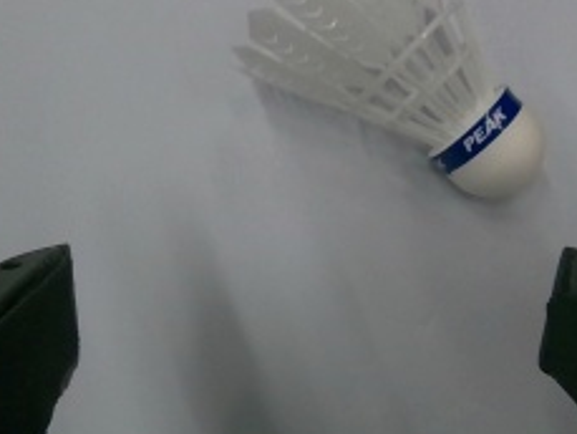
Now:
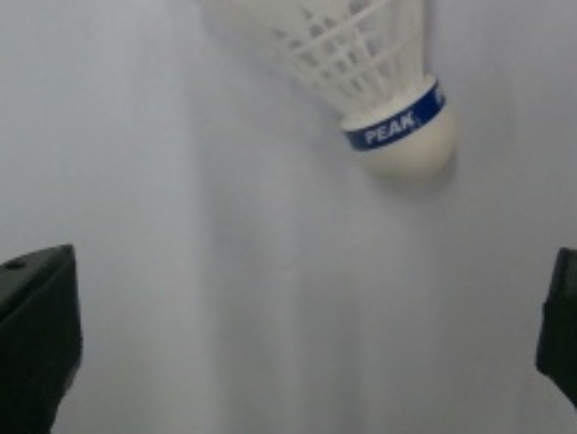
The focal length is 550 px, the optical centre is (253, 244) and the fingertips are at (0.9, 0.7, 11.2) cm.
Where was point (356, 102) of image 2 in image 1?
[434, 130]
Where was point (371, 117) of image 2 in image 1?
[454, 136]
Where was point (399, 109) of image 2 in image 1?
[481, 115]
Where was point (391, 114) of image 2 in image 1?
[474, 123]
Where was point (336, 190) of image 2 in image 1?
[431, 217]
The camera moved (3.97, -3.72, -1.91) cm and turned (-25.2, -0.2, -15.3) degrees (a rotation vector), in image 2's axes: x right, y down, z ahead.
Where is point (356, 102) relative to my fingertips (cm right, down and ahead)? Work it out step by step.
Match in image 1: (434, 130)
Lens distortion: small
Without the rotation = (434, 130) rotated by (25.2, 0.2, 15.3) degrees = (537, -96)
Shift in y = -96 - 102 = -198 px
Pixels from centre = -96 - 244 = -340 px
Depth = (focal length · move down - pixels from centre · move ahead) / shift = (550 · (-3.72) - (-340) · (-1.91)) / (-198) = (-2046 - 649.4) / (-198) = -2695.4 / (-198) = 13.6 cm
Right of the camera = (x - centre x) · depth / focal length = (356 - 253) · 13.6 / 550 = 2.5 cm
Down from the camera = (y - centre y) · depth / focal length = (102 - 244) · 13.6 / 550 = -3.5 cm
From the fingertips = (right, down, depth) - fingertips = (2.5, -3.5, 13.6) - (0.9, 0.7, 11.2) = (1.6, -4.2, 2.4) cm
Between the fingers? no
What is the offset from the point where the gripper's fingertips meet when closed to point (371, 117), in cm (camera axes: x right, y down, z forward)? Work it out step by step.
Match in image 1: (454, 136)
Lens distortion: small
Without the rotation = (454, 136) rotated by (25.2, 0.2, 15.3) degrees = (556, -81)
Shift in y = -81 - 117 = -198 px
Pixels from centre = -81 - 244 = -325 px
Depth = (focal length · move down - pixels from centre · move ahead) / shift = (550 · (-3.72) - (-325) · (-1.91)) / (-198) = (-2046 - 620.75) / (-198) = -2666.75 / (-198) = 13.5 cm
Right of the camera = (x - centre x) · depth / focal length = (371 - 253) · 13.5 / 550 = 2.9 cm
Down from the camera = (y - centre y) · depth / focal length = (117 - 244) · 13.5 / 550 = -3.1 cm
From the fingertips = (right, down, depth) - fingertips = (2.9, -3.1, 13.5) - (0.9, 0.7, 11.2) = (2.0, -3.8, 2.3) cm
Between the fingers? no
